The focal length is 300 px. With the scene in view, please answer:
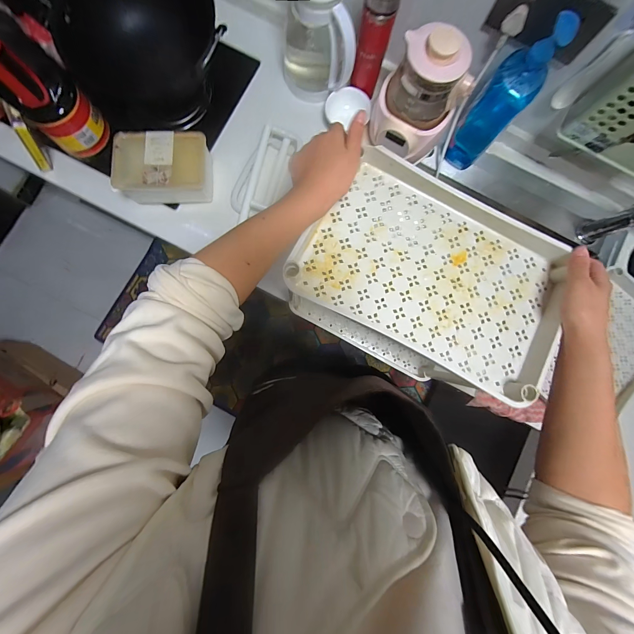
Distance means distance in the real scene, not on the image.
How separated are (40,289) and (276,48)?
1.51 meters

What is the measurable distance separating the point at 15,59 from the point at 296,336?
112.1 cm

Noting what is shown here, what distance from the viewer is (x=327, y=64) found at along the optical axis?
640mm

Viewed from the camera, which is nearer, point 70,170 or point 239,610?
point 239,610

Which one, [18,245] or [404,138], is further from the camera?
[18,245]

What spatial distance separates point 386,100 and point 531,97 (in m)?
0.26

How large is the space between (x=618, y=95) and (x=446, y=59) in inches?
11.24

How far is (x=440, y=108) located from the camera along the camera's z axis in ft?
1.92

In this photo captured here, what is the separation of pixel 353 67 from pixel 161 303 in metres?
0.67

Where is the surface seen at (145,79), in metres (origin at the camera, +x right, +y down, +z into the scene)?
(-0.348, -0.482, 0.602)

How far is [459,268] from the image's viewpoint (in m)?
0.42

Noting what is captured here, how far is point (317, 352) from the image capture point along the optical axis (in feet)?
4.58

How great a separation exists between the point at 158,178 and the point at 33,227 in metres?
1.24

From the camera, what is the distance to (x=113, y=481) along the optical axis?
15.6cm

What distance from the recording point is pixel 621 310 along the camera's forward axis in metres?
0.69

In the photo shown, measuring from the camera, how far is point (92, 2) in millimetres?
549

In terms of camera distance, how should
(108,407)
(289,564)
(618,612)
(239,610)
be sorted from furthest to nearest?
1. (618,612)
2. (108,407)
3. (289,564)
4. (239,610)

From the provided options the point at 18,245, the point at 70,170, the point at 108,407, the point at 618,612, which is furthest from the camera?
the point at 18,245

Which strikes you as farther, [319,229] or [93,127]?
[93,127]

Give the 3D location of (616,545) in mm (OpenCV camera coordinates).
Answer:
(270, 205, 268)

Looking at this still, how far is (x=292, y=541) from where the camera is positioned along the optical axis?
16.8 centimetres

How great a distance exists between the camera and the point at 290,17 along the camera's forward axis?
0.57 meters

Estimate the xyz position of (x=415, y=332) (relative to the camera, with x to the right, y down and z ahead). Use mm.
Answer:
(134, 21, 404)
